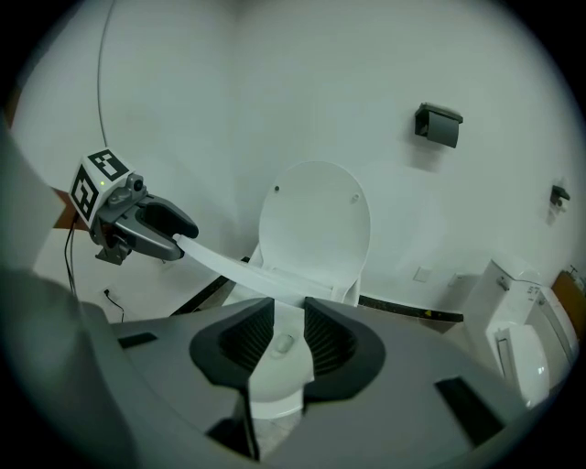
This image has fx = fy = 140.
Q: For this image, determine the depth of the spot at column 367, row 186. Measure in cm.
A: Approx. 56.5 centimeters.
Q: what is distance of the spot at column 179, row 137 to the camera
Measure in cm.
A: Approx. 49.4 centimeters.
Q: How far does the spot at column 335, row 297 lie from the point of view of this shot? Measure in cm.
A: Approx. 40.4 centimeters.
